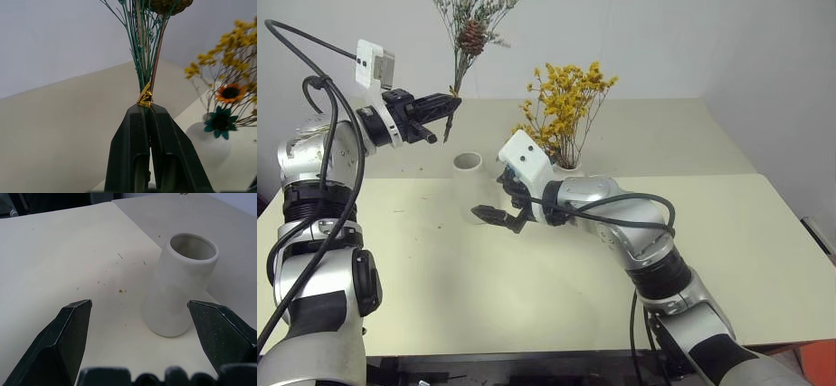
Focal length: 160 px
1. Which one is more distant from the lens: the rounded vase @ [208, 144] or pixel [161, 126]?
the rounded vase @ [208, 144]
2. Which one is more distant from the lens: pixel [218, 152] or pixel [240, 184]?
pixel [240, 184]
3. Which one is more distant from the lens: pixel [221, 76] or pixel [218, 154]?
pixel [218, 154]
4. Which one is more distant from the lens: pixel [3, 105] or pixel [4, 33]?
pixel [3, 105]
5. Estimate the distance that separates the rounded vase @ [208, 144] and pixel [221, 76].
10.9 cm
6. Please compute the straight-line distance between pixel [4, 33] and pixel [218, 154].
53.2 cm
